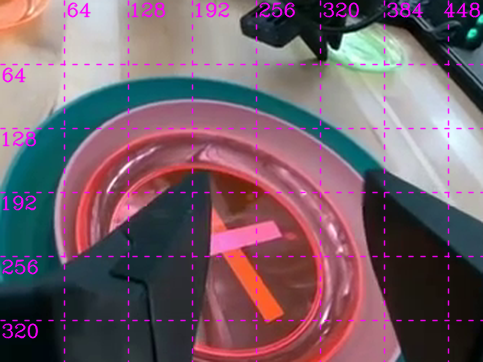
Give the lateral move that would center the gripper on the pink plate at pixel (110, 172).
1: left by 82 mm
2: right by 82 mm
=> 1
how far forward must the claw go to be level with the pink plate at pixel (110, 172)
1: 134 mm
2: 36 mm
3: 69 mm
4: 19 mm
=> 1
